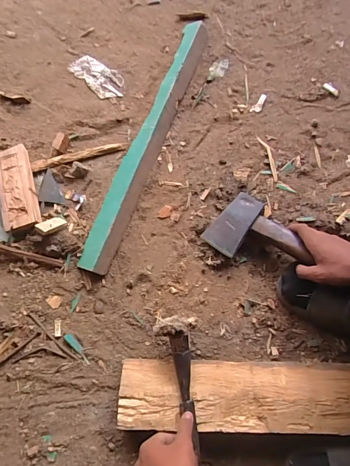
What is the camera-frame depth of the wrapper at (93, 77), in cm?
71.4
